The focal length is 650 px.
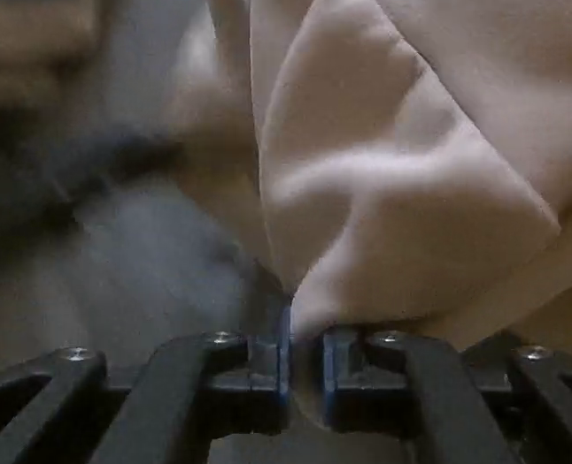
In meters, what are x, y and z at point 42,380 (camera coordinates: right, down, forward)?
(-0.035, 0.022, 0.089)

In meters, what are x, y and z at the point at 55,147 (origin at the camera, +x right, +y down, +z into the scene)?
(-0.178, -0.062, 0.481)

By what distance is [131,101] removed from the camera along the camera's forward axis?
42.1 cm

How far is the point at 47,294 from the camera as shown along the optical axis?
1.422ft

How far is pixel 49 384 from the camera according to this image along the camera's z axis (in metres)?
0.086

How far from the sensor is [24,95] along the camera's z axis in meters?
0.505

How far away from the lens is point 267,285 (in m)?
0.294

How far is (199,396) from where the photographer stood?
0.285 ft

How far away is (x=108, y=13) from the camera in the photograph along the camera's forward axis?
1.582 ft

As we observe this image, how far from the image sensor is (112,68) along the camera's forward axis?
45.1 cm

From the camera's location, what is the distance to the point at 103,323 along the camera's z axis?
376 millimetres

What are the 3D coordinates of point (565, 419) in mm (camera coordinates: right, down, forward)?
(35, 25, 76)
